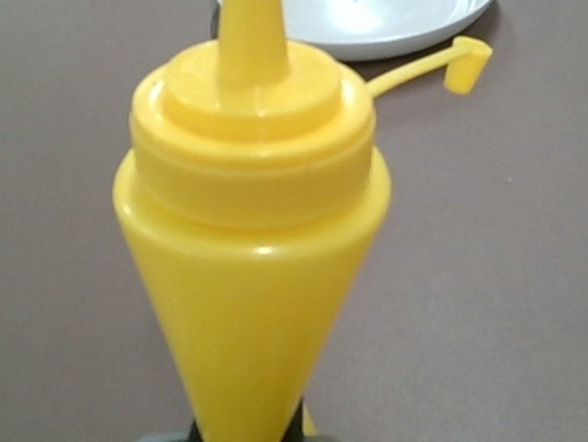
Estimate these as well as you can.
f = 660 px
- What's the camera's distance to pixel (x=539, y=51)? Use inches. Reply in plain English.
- Maybe 15.7 in.
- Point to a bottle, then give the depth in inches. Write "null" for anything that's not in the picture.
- (x=253, y=207), 3.5 in
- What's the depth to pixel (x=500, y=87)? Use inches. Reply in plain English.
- Pixel (x=500, y=87) sits about 15.0 in away.
